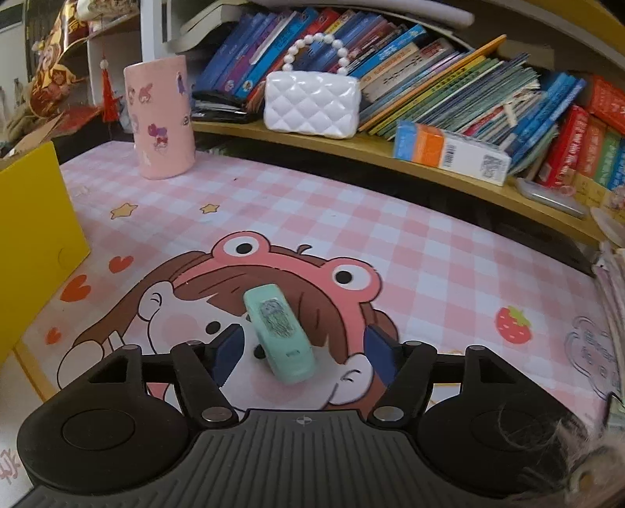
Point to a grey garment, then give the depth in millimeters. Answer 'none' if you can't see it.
none
please estimate depth for the pink cartoon desk mat seen at [430, 254]
Measure in millimeters. Answer 'none' if you can't see it.
253
which is deeper the pink cylindrical holder or point [282, 129]
Answer 'none' if you can't see it.
point [282, 129]
Point to a mint-green correction tape dispenser, then give the depth in millimeters. Answer 'none' if you can't see it.
[279, 332], 137mm
how far away is the white quilted purse seen at [313, 103] from point [191, 400]
Measure in millimeters. Answer 'none' if you can't see it.
366
